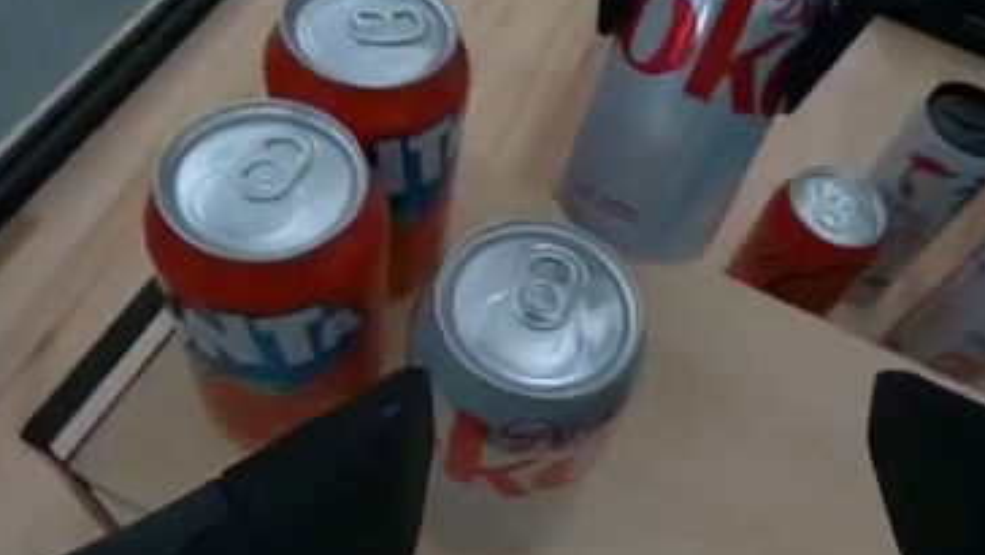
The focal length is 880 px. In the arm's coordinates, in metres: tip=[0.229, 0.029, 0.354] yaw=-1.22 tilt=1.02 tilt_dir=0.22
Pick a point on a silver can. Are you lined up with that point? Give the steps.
Silver can: at (688, 82)
Going straight down, the gripper lands: below the picture
Offset right in the picture ≈ 0.043 m
Offset up in the picture ≈ 0.167 m
Picture right, in the arm's axes = (cos(yaw), sin(yaw)) = (cos(-1.22), sin(-1.22)) = (0.344, -0.939)
Picture up, in the arm's axes = (-sin(yaw), cos(yaw)) = (0.939, 0.344)
Move = offset right × picture right + offset up × picture up = 0.043 × (0.344, -0.939) + 0.167 × (0.939, 0.344) = (0.172, 0.017) m
Goal = tip + move = (0.229, 0.029) + (0.172, 0.017) = (0.401, 0.046) m
Distance to move = √(0.172² + 0.017²) = 0.173 m
Lined up (within 0.02 m)? 0.173 ≥ 0.02, so no
